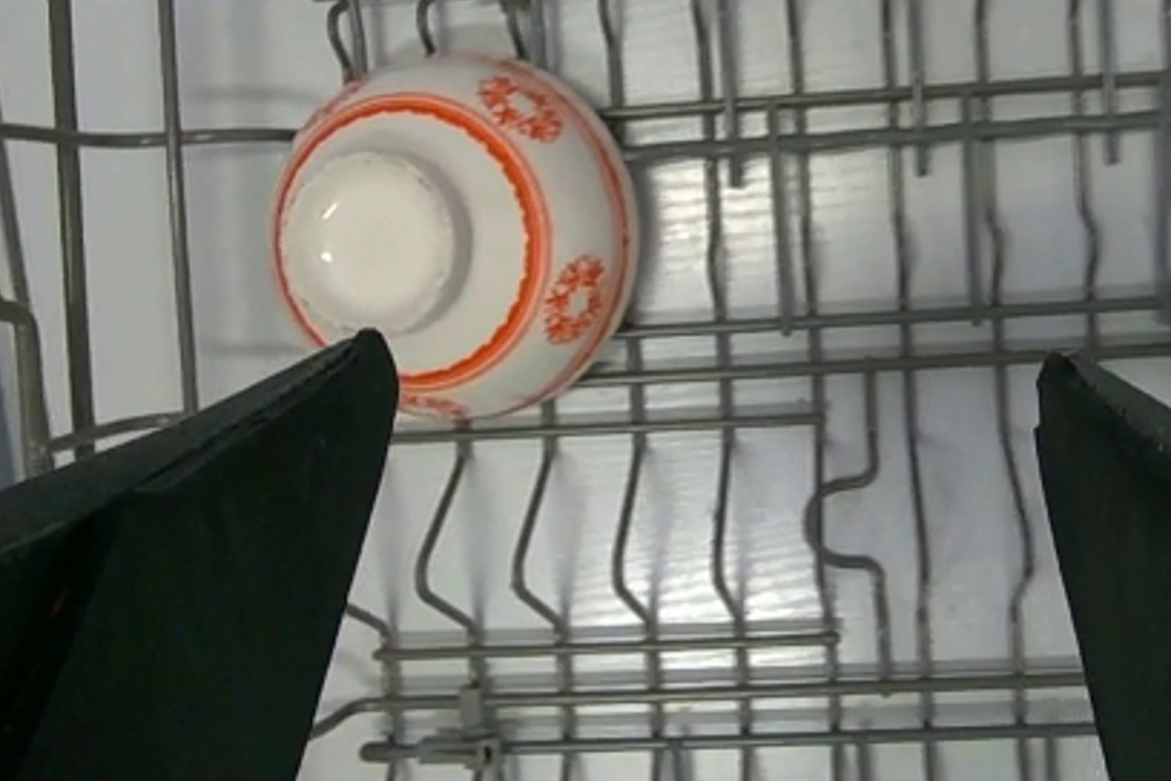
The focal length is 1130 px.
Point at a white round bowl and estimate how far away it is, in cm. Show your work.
Location: (457, 216)
Opposite edges: (454, 55), (454, 417)
Apparent span = 417 − 55 = 362 px
Physical span ≈ 10.3 cm
Distance from the camera = focal length × physical span ÷ apparent span = 1130 × 10.3 ÷ 362 = 32.2 cm
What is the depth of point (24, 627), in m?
0.075
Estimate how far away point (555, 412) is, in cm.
36.5
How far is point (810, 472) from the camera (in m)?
0.359
